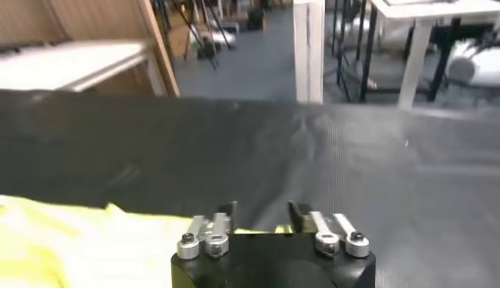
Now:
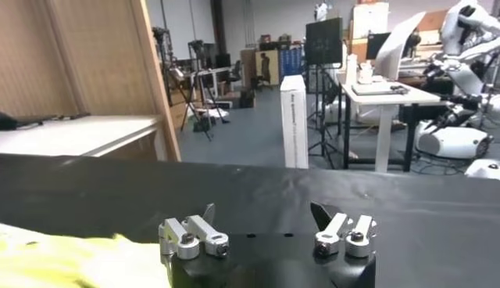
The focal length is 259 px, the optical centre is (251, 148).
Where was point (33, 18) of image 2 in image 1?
out of view
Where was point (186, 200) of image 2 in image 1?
[169, 150]
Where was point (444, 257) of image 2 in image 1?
out of view
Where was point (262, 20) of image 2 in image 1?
out of view
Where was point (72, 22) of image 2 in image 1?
out of view
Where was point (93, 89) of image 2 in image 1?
[72, 8]
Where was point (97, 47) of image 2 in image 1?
out of view
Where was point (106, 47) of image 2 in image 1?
out of view
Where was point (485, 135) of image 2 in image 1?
out of view
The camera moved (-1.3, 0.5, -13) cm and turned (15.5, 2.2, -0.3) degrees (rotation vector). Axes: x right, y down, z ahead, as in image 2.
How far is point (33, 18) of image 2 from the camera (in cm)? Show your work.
In image 1: out of view, so can't triangulate
Estimated depth ~ 151.0 cm
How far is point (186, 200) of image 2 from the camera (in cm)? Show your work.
In image 1: (169, 150)
Lens distortion: small
Corrected for the turn = (169, 150) rotated by (-15.5, -2.2, 0.3) degrees = (154, 222)
Shift in x = 154 - 186 = -32 px
Pixels from centre = 154 - 251 = -97 px
Depth = (focal length * move right - pixels from centre * move ahead) / shift = (259 * (-1.3) - (-97) * (-13)) / (-32) = (-336.7 - 1261) / (-32) = -1597.7 / (-32) = 49.9 cm
